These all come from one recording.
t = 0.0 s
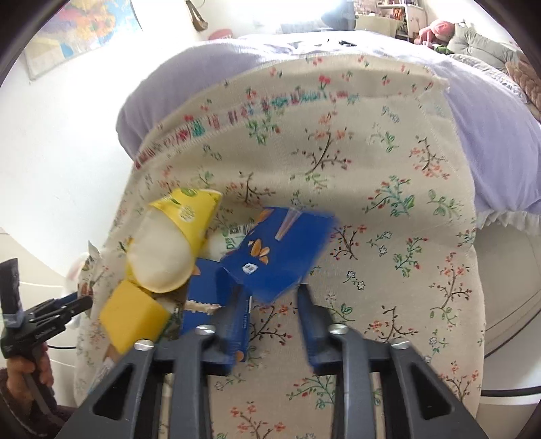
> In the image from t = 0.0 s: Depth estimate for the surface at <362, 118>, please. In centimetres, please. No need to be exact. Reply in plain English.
17 centimetres.
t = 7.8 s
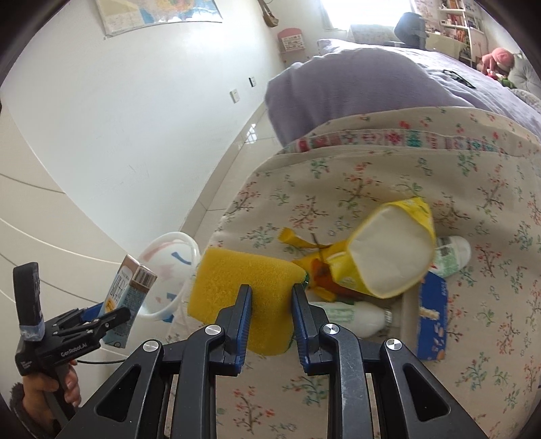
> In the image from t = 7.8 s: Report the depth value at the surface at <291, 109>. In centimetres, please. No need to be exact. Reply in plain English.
The surface at <291, 109> sits about 25 centimetres away.
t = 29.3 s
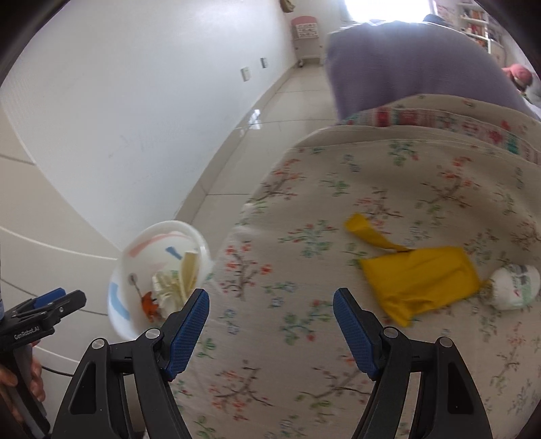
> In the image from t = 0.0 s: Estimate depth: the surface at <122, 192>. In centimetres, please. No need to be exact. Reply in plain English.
Roughly 79 centimetres from the viewpoint.
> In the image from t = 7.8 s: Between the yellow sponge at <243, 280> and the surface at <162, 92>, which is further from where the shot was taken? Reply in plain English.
the surface at <162, 92>
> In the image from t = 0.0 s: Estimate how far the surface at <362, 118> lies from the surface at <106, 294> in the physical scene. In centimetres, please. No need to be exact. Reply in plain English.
Just about 43 centimetres.
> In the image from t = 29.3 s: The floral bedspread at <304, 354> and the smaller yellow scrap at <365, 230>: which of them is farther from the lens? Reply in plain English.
I think the smaller yellow scrap.
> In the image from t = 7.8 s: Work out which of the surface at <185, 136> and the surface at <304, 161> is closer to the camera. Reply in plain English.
The surface at <304, 161> is in front.
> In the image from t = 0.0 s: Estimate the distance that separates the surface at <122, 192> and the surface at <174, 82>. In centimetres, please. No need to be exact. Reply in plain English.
I get 86 centimetres.
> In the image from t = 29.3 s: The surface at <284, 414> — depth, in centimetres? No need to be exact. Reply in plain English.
It's roughly 12 centimetres from the lens.
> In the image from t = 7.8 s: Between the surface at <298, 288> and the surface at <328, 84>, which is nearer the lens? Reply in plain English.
The surface at <298, 288> is in front.
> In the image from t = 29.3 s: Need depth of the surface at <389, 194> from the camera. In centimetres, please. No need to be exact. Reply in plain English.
Roughly 20 centimetres.
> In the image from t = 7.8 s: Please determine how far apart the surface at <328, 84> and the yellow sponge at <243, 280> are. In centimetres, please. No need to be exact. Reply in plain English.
The distance is about 25 centimetres.
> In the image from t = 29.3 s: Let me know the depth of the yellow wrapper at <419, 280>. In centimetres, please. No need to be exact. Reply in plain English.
Its depth is about 14 centimetres.
